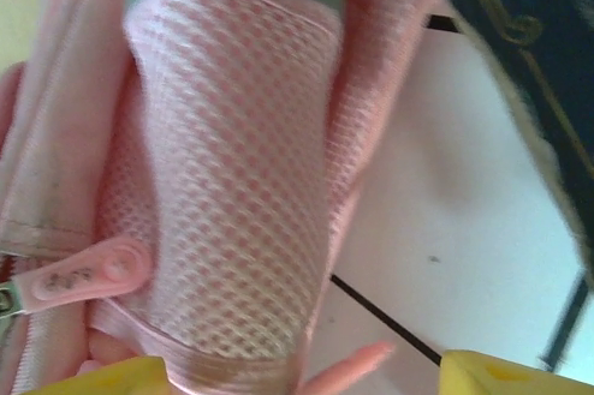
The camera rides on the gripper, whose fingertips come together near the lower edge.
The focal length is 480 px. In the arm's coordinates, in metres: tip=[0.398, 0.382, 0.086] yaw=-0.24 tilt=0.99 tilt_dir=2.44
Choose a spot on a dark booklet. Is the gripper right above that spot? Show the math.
Dark booklet: pixel (556, 54)
Spot straight below the gripper: (498, 308)
Error right in the picture ≈ 0.027 m
Error up in the picture ≈ 0.062 m
Picture right, in the arm's axes = (cos(yaw), sin(yaw)) = (cos(-0.24), sin(-0.24)) = (0.971, -0.238)
Picture up, in the arm's axes = (-sin(yaw), cos(yaw)) = (0.238, 0.971)
Move = error right × picture right + error up × picture up = 0.027 × (0.971, -0.238) + 0.062 × (0.238, 0.971) = (0.041, 0.054) m
Goal = tip + move = (0.398, 0.382) + (0.041, 0.054) = (0.439, 0.436) m
Distance to move = √(0.041² + 0.054²) = 0.068 m
Lined up (within 0.02 m)? 0.068 ≥ 0.02, so no
